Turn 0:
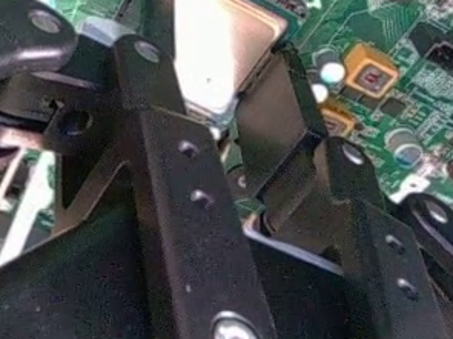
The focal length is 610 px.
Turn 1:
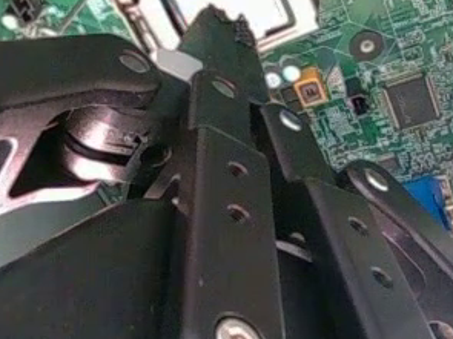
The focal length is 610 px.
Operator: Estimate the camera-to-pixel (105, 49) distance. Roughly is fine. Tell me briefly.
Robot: The camera is 0.11 meters from pixel (105, 49).
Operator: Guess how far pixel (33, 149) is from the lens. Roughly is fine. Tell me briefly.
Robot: Maybe 0.11 meters.
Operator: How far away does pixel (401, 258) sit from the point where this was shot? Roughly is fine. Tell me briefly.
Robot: Roughly 0.11 meters from the viewpoint.
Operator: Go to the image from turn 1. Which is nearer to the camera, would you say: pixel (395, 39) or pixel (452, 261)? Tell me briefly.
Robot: Pixel (452, 261) is in front.
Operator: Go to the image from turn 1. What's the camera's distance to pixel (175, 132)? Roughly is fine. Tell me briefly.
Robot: 0.11 meters.
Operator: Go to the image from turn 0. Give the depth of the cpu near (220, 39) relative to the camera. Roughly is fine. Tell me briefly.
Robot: Close to 0.15 meters.
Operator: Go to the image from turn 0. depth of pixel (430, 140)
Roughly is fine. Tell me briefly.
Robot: Roughly 0.18 meters.
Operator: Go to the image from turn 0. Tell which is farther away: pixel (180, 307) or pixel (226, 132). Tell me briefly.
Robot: I'd go with pixel (226, 132).
